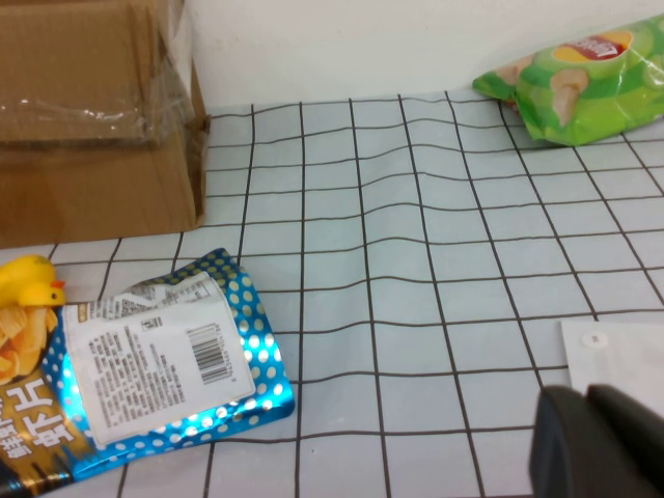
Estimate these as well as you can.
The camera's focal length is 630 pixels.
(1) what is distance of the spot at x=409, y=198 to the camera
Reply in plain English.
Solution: Looks like 520 mm.
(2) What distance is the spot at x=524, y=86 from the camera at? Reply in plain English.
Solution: Looks like 549 mm.
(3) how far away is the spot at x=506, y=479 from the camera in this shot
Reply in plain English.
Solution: I'd say 340 mm.
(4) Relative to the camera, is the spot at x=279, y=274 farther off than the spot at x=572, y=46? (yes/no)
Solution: no
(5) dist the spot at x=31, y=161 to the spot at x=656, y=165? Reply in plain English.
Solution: Best guess: 499 mm.
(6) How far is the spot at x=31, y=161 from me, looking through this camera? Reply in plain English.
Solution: Estimated at 435 mm.
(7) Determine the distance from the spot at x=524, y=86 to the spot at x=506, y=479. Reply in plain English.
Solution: That's roughly 348 mm.
